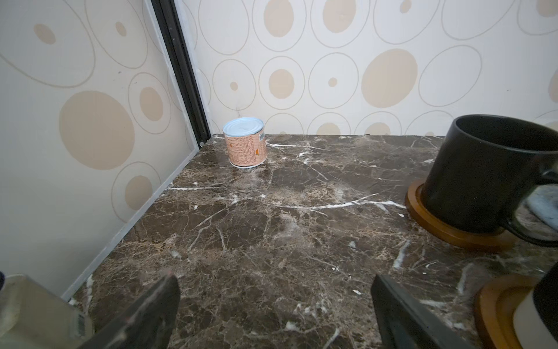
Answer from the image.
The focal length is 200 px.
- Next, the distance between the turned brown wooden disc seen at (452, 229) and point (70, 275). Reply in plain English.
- 458 mm or so.
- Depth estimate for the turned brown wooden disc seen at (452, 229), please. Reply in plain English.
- It's roughly 218 mm from the lens.
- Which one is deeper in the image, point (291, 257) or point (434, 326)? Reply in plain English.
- Point (291, 257) is more distant.
